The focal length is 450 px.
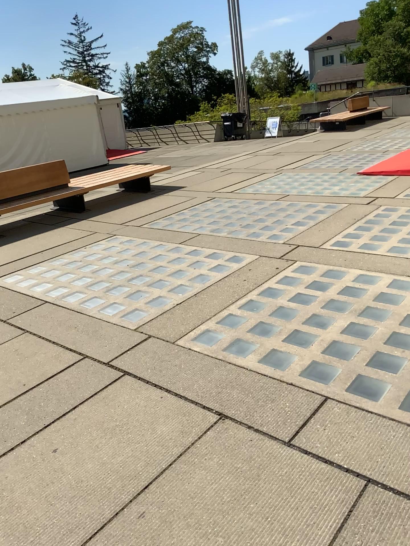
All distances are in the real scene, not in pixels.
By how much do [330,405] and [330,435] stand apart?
0.20 meters

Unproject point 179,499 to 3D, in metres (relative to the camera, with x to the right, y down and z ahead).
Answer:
(-0.10, 0.94, 1.83)

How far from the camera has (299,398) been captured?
2.32m

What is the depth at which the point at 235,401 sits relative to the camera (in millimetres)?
2373

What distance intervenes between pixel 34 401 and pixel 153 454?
0.90 m

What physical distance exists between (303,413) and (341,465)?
35 cm

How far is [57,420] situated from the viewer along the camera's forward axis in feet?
7.86

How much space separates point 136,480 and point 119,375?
0.87 metres

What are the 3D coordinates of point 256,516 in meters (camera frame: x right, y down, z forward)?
(0.20, 0.94, 1.71)

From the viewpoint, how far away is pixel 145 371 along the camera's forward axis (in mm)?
2756

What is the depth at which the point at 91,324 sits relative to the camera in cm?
343

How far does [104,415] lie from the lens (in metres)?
2.39

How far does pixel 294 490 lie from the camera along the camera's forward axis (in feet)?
5.91

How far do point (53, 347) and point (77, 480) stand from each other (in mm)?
1326

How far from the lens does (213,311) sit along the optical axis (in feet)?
11.3

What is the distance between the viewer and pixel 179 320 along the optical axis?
11.0 ft

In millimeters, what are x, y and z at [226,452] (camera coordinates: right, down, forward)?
(101, 835, 2045)
